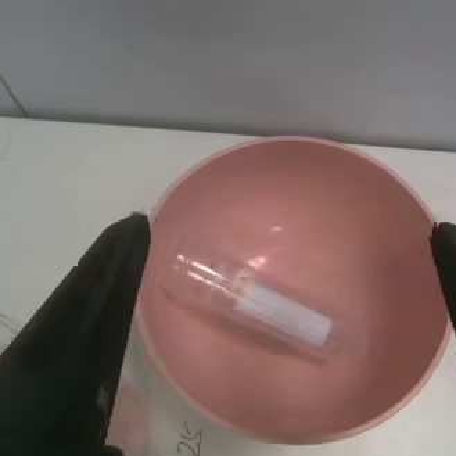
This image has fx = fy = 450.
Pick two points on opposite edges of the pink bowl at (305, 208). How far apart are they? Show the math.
True size ≈ 15.0 cm
Edge pixels: (263, 138), (312, 442)
Size in pixels = √((312 − 263)² + (442 − 138)²) = 308 px
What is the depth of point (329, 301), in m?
0.265
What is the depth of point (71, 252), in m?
0.289
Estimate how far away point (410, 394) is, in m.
0.188
